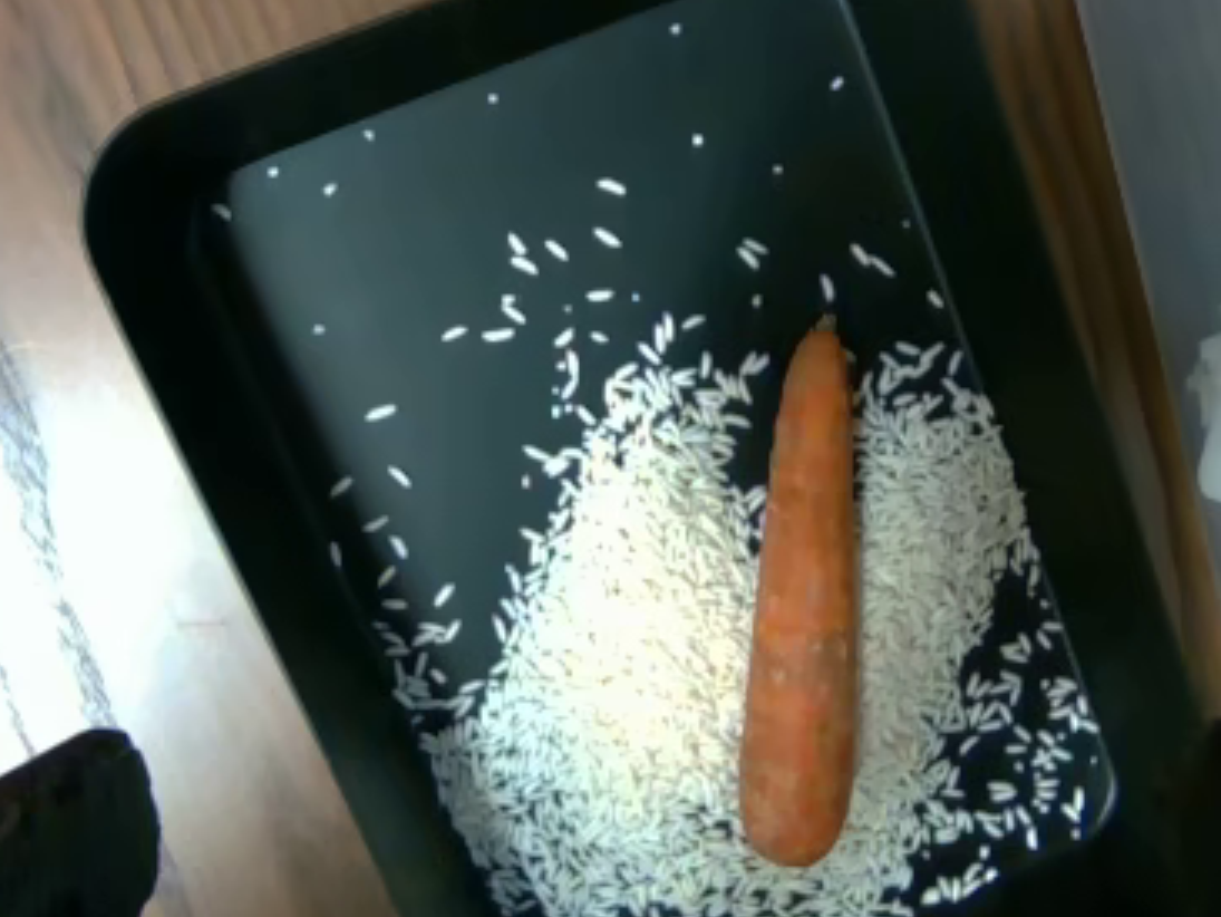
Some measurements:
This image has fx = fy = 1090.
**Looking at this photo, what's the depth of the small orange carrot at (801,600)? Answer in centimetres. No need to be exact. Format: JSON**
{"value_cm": 26}

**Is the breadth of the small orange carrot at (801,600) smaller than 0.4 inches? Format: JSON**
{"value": false}

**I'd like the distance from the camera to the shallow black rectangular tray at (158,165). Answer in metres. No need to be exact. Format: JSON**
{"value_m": 0.23}

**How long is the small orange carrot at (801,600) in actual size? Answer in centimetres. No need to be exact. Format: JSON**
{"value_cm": 13}

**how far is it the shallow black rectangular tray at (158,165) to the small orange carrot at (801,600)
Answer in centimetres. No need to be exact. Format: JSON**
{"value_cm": 17}

